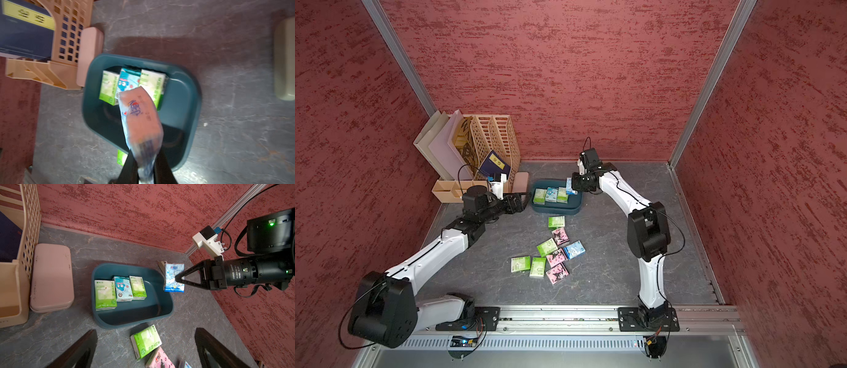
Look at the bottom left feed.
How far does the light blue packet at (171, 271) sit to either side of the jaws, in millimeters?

69 millimeters right

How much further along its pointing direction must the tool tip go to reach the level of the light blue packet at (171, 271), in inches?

roughly 7.6 inches

